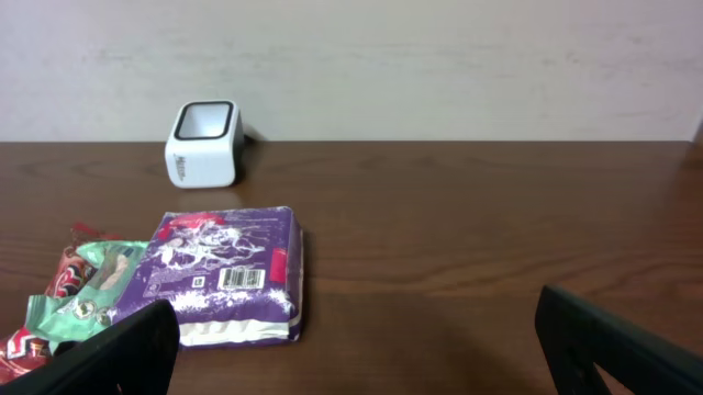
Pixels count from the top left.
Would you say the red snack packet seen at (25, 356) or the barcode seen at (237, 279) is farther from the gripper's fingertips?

The red snack packet

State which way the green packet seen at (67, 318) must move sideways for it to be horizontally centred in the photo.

Right

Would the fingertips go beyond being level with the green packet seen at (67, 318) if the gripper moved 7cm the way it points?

No

